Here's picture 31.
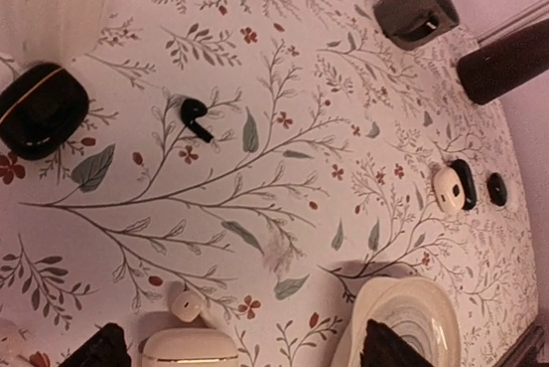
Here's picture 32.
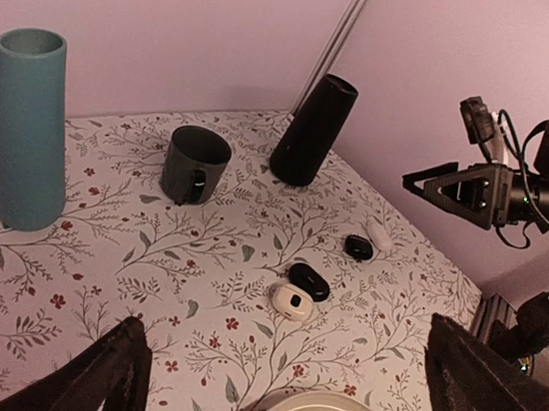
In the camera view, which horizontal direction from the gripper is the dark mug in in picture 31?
right
